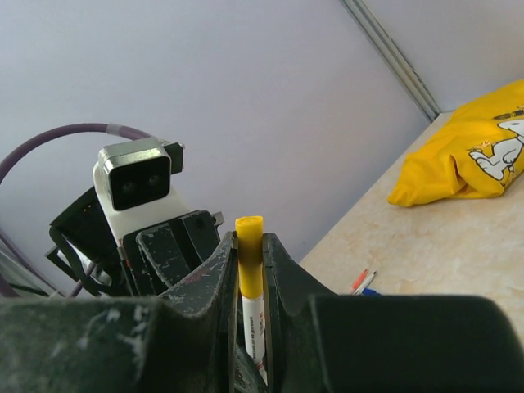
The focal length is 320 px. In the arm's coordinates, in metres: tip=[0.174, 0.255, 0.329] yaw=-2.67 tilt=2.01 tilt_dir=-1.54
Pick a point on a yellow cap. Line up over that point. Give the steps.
Yellow cap: at (250, 227)
Where the gripper would land: (253, 242)
Error right in the picture: about 0.005 m
Error up in the picture: about -0.006 m (measured in the arm's xy plane; from this camera angle, the point appears above the landing spot)
Picture right, in the arm's axes = (cos(yaw), sin(yaw)) = (cos(-2.67), sin(-2.67)) = (-0.891, -0.454)
Picture up, in the arm's axes = (-sin(yaw), cos(yaw)) = (0.454, -0.891)
Move = error right * picture right + error up * picture up = 0.005 * (-0.891, -0.454) + (-0.006) * (0.454, -0.891) = (-0.007, 0.003) m
Goal = tip + move = (0.174, 0.255) + (-0.007, 0.003) = (0.167, 0.258) m
Length of the move = sqrt((-0.007)^2 + 0.003^2) = 0.008 m
Already lined up (within 0.02 m)? 0.008 < 0.02, so yes
